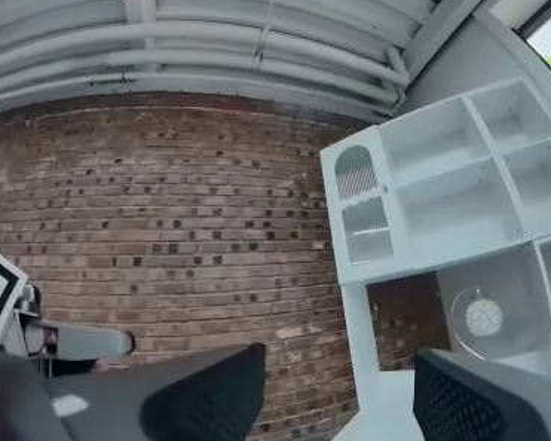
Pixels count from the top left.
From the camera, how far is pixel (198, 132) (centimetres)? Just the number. 127
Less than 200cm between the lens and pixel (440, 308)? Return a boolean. True
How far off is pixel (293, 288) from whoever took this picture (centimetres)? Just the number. 101
